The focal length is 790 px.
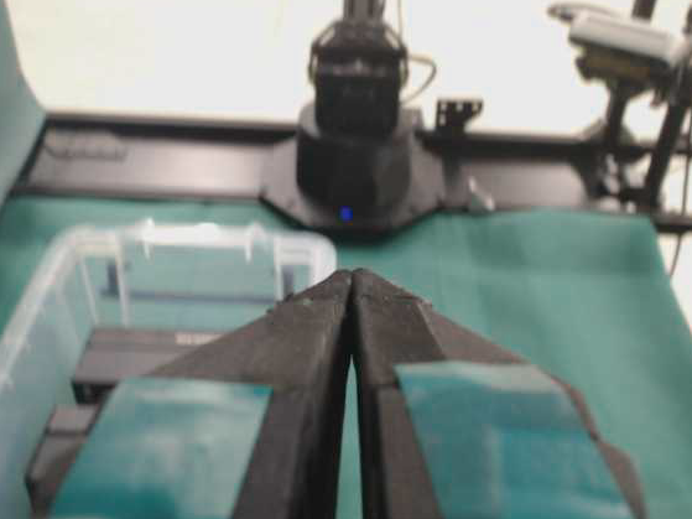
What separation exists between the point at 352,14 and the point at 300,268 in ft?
1.052

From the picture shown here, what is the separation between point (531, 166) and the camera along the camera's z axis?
877 mm

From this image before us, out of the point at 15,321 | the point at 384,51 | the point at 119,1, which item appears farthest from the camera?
the point at 119,1

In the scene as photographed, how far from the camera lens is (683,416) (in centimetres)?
9.1

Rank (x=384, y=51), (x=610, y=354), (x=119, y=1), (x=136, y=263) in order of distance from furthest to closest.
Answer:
1. (x=119, y=1)
2. (x=384, y=51)
3. (x=136, y=263)
4. (x=610, y=354)

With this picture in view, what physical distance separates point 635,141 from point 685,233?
12.8 cm

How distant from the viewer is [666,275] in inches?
29.28

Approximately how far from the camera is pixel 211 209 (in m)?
0.789

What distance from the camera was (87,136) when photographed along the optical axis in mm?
887

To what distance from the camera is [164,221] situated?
77.3 centimetres

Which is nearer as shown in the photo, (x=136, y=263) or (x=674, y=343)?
(x=674, y=343)

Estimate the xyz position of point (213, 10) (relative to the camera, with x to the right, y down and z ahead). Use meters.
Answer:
(-0.398, -0.748, 2.365)

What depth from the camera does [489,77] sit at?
210.5 cm

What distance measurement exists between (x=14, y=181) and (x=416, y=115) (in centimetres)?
43.1

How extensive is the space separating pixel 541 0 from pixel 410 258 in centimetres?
209.8

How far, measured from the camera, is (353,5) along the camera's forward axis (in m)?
0.762

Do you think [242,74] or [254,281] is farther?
[242,74]

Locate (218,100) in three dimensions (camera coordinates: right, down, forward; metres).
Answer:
(-0.315, -0.392, 1.947)

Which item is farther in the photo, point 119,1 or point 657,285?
point 119,1

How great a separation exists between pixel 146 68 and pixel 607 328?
2070mm

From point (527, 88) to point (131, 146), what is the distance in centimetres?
142.4

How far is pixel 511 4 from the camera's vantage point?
2.538m

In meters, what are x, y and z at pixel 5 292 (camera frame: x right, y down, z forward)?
(-0.297, 0.029, 0.684)
